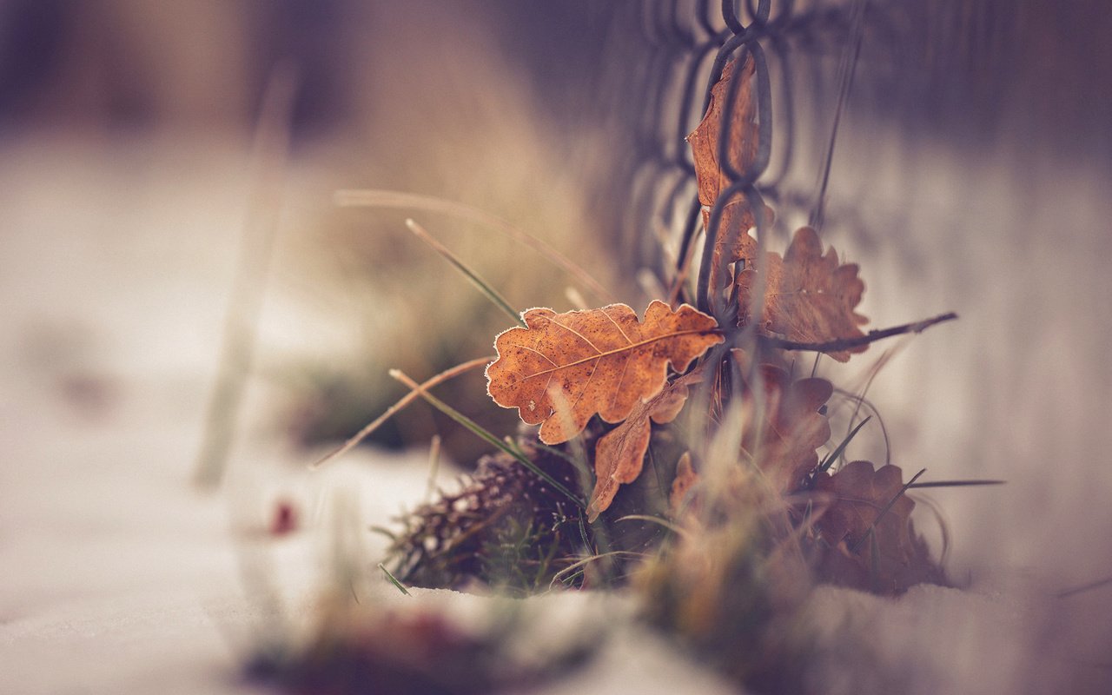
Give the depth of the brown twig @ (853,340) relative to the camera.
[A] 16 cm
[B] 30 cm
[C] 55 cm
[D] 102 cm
[B]
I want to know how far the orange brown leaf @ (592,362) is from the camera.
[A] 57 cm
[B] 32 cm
[B]
